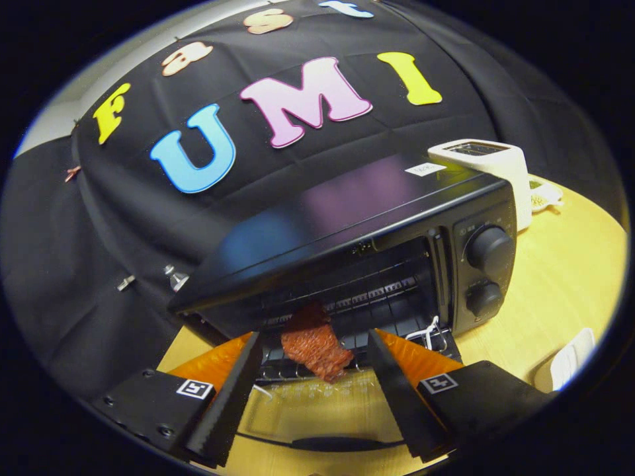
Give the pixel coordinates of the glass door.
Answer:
(303, 416)

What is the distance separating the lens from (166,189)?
2.110 ft

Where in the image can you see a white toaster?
[492, 165]

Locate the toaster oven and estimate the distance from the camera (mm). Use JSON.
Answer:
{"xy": [343, 231], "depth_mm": 138}

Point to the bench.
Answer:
(568, 277)

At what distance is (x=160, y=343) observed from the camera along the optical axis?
656mm

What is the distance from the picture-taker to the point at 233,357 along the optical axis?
0.100 m

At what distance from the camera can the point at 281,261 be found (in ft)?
0.459

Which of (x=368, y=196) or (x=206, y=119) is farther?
(x=206, y=119)

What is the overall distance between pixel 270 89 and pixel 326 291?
27.91 inches

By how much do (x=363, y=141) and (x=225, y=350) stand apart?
0.686m

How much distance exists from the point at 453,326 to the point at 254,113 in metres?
0.770

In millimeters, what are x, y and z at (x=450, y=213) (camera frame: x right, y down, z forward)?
(79, -17, 111)

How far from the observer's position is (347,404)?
0.165 m

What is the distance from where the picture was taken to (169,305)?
168mm

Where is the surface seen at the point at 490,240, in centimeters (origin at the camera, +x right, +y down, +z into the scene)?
(11.5, 0.1, 11.0)

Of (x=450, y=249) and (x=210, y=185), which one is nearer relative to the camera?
(x=450, y=249)

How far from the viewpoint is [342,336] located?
0.236 m

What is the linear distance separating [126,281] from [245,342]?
96.4cm

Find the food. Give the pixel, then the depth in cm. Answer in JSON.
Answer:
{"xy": [315, 347], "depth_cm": 18.1}

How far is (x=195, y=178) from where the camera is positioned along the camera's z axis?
0.646 meters
